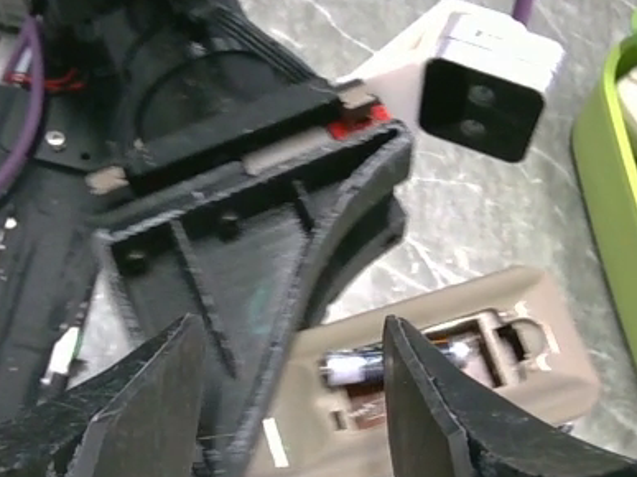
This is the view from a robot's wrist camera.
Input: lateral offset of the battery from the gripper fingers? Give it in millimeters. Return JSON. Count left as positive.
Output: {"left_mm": -18}
